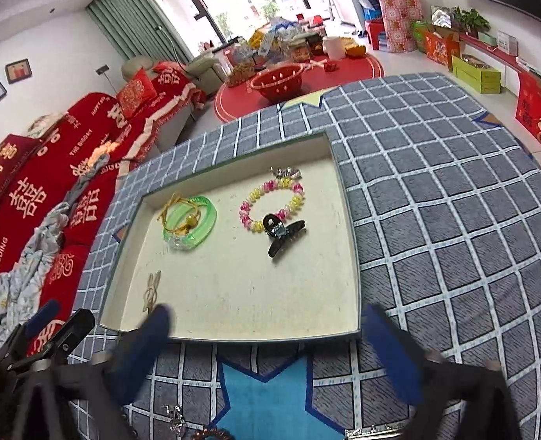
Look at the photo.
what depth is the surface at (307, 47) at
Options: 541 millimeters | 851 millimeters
851 millimeters

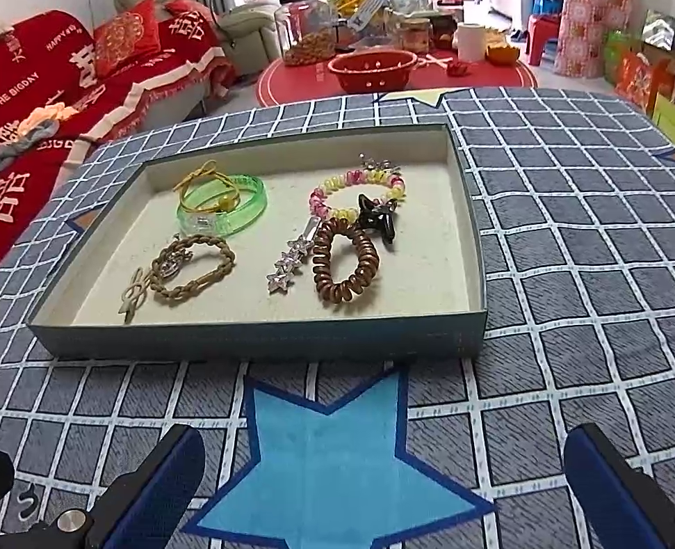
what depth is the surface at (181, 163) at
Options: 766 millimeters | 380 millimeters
380 millimeters

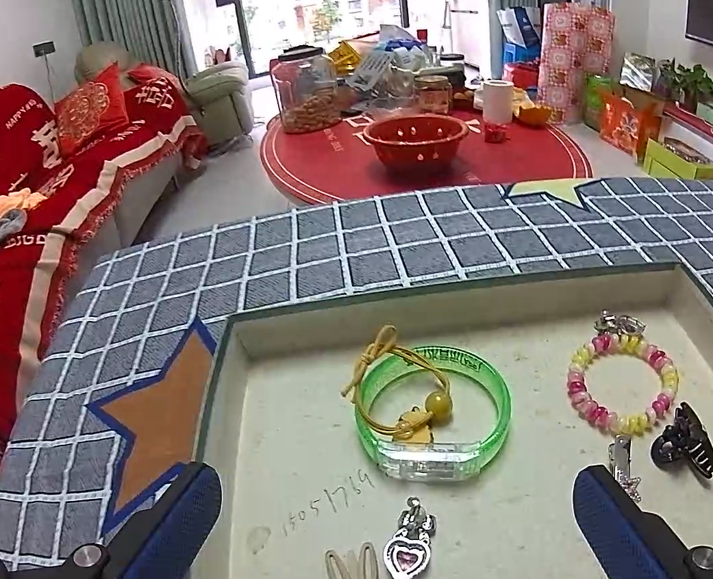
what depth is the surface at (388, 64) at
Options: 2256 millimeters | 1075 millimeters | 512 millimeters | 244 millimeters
1075 millimeters

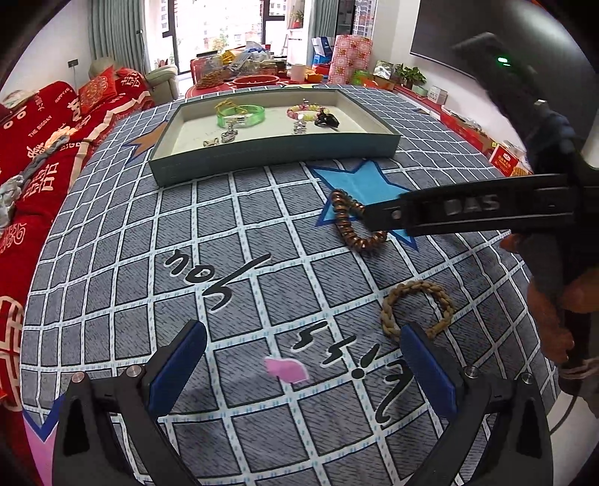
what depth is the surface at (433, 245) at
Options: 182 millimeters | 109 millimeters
182 millimeters

